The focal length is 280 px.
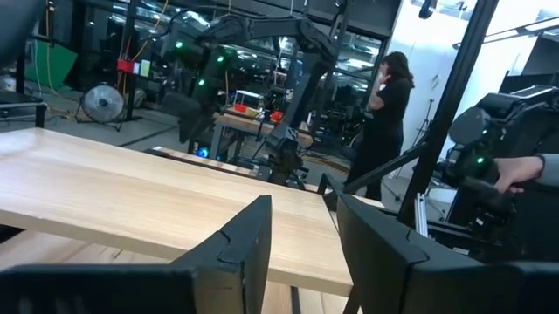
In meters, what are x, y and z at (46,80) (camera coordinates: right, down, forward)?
(-3.040, -1.026, 3.629)

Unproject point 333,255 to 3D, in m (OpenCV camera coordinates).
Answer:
(0.046, 0.086, 0.251)

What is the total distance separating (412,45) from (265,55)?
192.0 centimetres

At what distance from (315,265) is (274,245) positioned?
0.126 ft

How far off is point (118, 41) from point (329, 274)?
473.0 centimetres

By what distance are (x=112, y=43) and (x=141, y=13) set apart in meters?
0.59

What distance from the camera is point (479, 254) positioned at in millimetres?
788

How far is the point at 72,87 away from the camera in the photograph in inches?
160.85

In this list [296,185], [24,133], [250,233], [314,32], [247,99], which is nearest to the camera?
[250,233]

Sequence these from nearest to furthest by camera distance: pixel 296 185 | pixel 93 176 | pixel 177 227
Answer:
pixel 177 227
pixel 93 176
pixel 296 185

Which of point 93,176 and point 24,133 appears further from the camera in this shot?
point 24,133

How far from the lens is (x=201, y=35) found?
0.55m

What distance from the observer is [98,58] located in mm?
4006

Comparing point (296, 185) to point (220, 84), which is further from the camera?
point (296, 185)

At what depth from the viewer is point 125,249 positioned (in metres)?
0.21

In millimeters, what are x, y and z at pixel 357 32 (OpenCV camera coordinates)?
(1012, -1684, 3729)

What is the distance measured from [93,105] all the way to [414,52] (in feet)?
13.49

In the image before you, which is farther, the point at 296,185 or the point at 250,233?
the point at 296,185

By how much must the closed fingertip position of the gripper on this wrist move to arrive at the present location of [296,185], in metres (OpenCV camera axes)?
(0.030, 0.048, 0.634)

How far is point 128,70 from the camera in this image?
144.74 inches

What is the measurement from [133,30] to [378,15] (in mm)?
3344

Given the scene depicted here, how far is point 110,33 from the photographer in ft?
12.88

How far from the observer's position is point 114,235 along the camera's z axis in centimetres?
20.5

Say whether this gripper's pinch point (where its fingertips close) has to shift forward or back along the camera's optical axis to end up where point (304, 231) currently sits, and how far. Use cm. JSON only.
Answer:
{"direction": "forward", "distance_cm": 17.3}

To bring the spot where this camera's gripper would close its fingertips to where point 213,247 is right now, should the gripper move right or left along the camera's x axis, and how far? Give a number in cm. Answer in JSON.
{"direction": "left", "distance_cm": 2.6}

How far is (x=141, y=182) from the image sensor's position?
0.30m

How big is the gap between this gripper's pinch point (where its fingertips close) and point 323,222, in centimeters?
21.3
